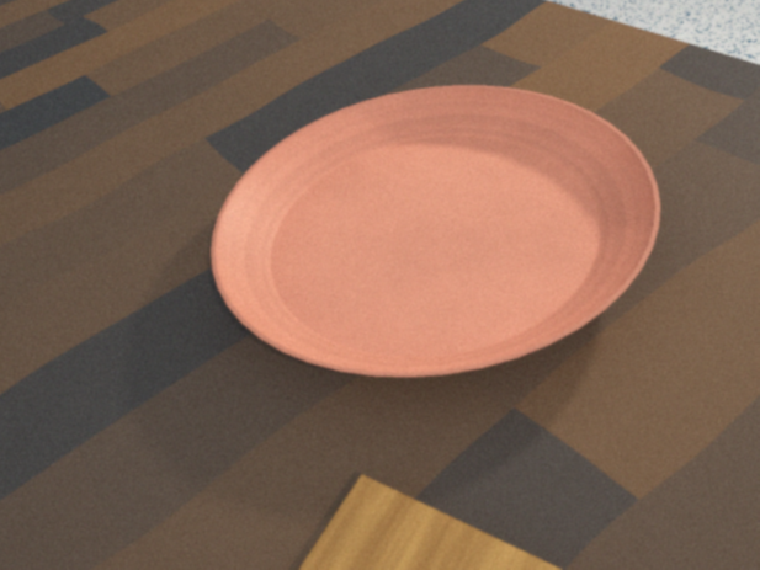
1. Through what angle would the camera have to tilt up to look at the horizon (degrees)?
44 degrees
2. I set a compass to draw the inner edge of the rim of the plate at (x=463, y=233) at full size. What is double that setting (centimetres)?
21.4cm
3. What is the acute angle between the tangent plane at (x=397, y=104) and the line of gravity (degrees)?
45 degrees
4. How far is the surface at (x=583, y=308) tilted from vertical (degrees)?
51 degrees
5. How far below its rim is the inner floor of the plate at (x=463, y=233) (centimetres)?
1.9cm
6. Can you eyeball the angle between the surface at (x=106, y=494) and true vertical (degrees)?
90 degrees
